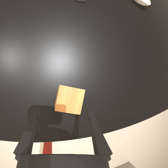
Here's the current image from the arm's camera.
In this photo, of the spot at pixel (131, 72) and the cube located at (69, 99), the more distant one is the spot at pixel (131, 72).
The straight-line distance between the cube located at (69, 99) and the spot at pixel (17, 118) is 11.2 cm.
Of the spot at pixel (154, 79) and the spot at pixel (126, 128), the one farther from the camera is the spot at pixel (126, 128).
In this image, the depth of the spot at pixel (39, 49) is roughly 17.1 cm.
The photo places the spot at pixel (103, 110) at a depth of 20.7 cm.
Measured from the camera, the spot at pixel (7, 150) is 86.8 cm away.
